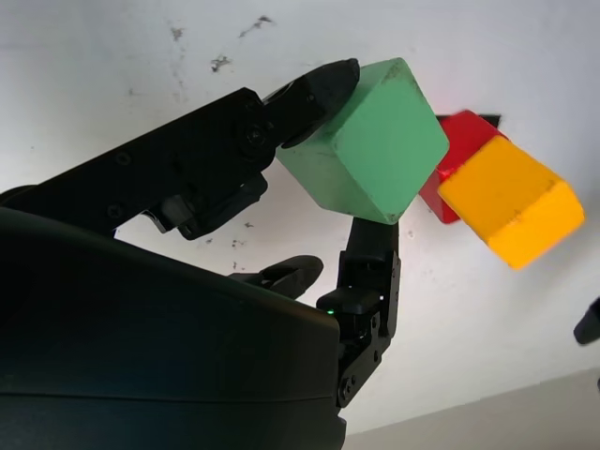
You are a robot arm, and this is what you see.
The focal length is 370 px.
Estimate depth: the spot at (173, 112).
[a] 201 mm [b] 110 mm
Answer: [a]
Of the two, the spot at (505, 122) and the spot at (500, 307), which is closest to the camera?
[a] the spot at (500, 307) [b] the spot at (505, 122)
Answer: [b]
How much distance separates the camera from the spot at (586, 229)?
[a] 198 mm [b] 404 mm
Answer: [b]
Taking the spot at (196, 148) as the reference, how far behind it is the spot at (442, 36) in depth?
[a] 224 mm [b] 389 mm [c] 129 mm
Answer: [c]
Checking: how far is the spot at (572, 31) from my camera right now?
[a] 229 mm [b] 116 mm
Answer: [a]
Kindly provide the distance between the spot at (586, 229) and the spot at (500, 307).
[a] 208 mm [b] 139 mm
Answer: [b]
